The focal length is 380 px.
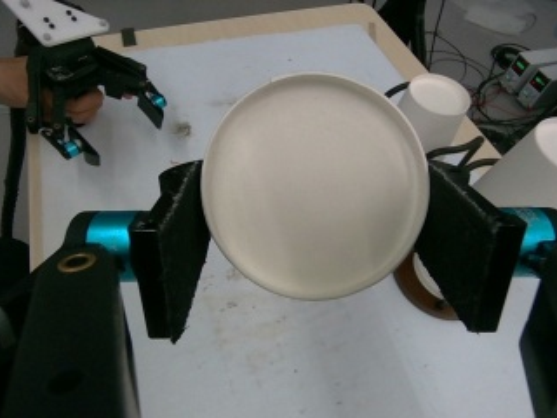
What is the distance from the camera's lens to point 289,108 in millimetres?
99

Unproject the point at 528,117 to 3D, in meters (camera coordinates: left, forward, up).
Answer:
(-1.035, 1.552, 0.379)

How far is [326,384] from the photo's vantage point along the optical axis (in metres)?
0.329

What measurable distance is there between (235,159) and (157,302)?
40 mm

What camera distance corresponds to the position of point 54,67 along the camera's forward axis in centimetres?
36.3

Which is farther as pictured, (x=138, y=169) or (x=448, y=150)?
(x=138, y=169)

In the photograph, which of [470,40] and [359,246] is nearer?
[359,246]

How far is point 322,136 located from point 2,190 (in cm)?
137.1

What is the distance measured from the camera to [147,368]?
12.82 inches

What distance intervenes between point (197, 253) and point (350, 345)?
29.0 cm

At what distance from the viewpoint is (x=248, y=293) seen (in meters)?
0.369

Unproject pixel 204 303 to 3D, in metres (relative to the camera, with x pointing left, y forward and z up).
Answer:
(0.070, 0.360, -0.090)

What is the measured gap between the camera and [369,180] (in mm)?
98

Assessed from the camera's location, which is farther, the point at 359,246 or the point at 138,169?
the point at 138,169

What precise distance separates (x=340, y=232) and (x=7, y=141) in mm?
1513

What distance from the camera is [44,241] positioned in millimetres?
384

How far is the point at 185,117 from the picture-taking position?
19.43 inches

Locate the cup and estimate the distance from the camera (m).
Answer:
(315, 185), 0.098 m
